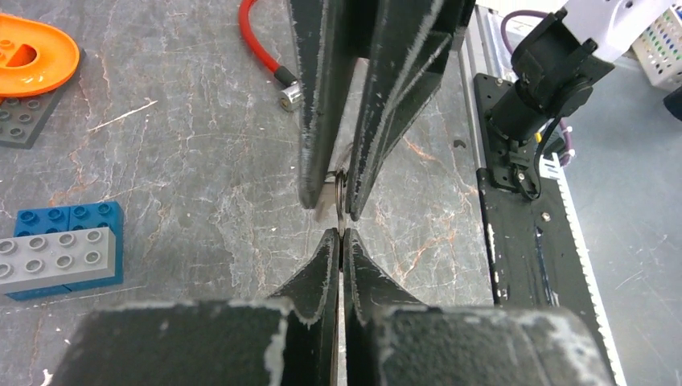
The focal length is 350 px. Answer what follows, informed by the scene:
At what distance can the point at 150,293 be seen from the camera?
0.27 meters

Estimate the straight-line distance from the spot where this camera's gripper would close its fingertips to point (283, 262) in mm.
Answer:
174

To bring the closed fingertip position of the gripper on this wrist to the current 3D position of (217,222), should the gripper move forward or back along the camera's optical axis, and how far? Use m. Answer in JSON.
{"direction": "forward", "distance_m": 0.163}

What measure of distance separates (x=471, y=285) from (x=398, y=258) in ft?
0.26

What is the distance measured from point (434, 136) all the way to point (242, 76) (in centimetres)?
24.3

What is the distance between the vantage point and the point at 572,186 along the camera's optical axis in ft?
1.48

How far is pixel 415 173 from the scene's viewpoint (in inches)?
15.69

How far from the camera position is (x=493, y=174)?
417 mm

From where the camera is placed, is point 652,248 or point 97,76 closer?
point 97,76

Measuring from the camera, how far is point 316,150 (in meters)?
0.12

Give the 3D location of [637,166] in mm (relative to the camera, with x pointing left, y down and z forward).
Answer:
(-431, -40, 510)

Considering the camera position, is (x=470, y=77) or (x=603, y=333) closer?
(x=603, y=333)

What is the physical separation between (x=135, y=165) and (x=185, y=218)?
0.237 feet

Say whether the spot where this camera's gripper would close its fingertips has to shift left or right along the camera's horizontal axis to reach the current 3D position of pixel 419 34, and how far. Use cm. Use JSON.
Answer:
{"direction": "right", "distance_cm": 2.3}

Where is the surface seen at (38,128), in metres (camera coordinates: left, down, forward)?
(0.275, -0.059, 0.308)

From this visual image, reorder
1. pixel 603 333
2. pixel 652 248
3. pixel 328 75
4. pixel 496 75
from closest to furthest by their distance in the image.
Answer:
pixel 328 75 → pixel 603 333 → pixel 652 248 → pixel 496 75

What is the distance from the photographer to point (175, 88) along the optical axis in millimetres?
372

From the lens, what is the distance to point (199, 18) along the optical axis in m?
0.44

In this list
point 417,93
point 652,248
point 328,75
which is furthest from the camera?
point 652,248

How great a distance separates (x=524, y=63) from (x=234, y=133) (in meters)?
0.32

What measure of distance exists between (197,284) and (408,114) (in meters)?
0.23

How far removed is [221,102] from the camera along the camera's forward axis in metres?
0.38

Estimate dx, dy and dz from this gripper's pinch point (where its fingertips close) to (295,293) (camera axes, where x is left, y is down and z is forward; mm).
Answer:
(10, 5, -68)

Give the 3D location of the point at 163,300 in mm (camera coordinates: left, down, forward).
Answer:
(143, 83, 270)

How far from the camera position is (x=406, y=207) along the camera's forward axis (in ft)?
1.22

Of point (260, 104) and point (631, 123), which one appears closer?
point (260, 104)

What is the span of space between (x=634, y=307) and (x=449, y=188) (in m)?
0.24
